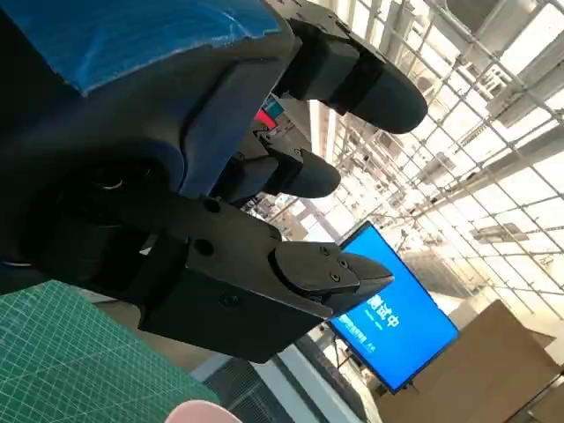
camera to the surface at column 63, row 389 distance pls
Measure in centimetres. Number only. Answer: 32.1
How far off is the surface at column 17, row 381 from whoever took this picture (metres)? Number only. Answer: 0.286
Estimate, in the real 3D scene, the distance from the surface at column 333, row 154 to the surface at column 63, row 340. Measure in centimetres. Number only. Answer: 490.0
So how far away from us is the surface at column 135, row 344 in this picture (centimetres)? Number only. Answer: 47.1
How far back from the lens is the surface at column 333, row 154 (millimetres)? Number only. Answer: 5054
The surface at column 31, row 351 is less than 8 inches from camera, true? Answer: nope
